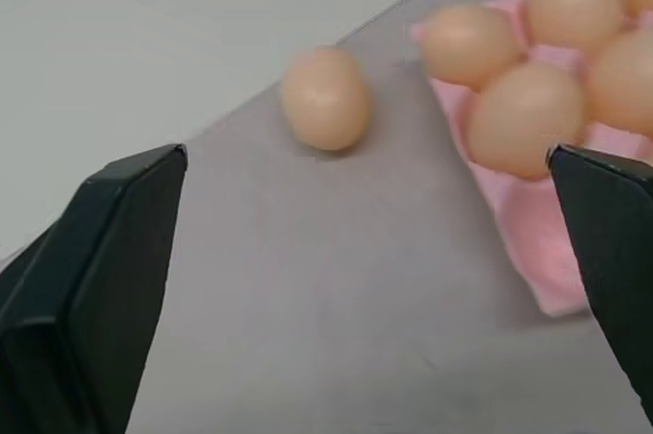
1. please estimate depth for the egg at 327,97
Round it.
23 cm.
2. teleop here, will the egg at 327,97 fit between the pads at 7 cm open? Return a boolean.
True
